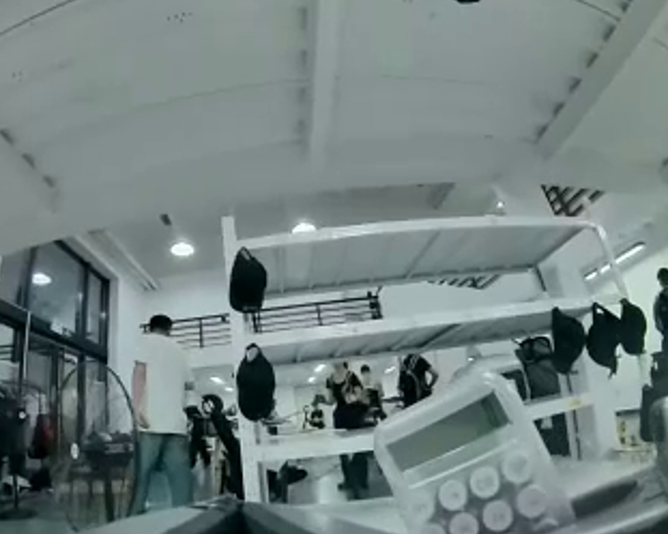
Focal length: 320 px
1. Compared with the spot at pixel <260, 258>, is the spot at pixel <422, 131> closer to the camera? Reply YES or NO.
NO
2. Compared with the spot at pixel <80, 470>, is the spot at pixel <108, 294> closer to the camera? Reply YES or NO.
NO
3. Compared with the spot at pixel <374, 65>, is the spot at pixel <245, 247> closer to the camera? Reply YES or NO.
YES
4. Depth to the spot at pixel <50, 125>, please. In m, please.
1.46
